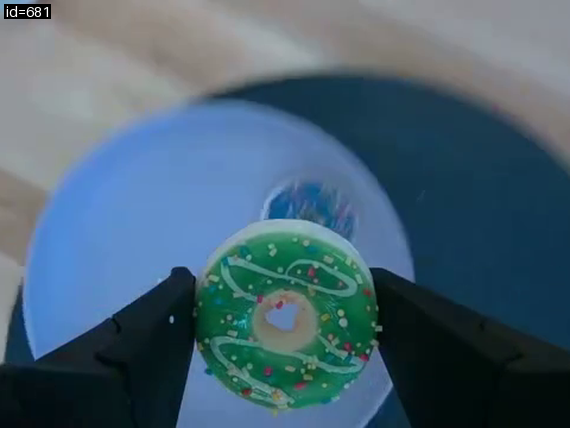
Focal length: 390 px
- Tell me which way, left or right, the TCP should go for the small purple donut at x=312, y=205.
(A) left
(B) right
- B
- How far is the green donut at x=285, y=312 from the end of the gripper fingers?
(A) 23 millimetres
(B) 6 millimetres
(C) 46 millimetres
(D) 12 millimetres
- A
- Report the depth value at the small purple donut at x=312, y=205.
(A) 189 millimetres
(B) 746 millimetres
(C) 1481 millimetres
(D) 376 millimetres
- A
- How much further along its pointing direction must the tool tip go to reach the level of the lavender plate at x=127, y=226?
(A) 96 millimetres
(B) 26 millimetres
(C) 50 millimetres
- A
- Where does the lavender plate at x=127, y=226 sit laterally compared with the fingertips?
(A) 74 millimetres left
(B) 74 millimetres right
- A
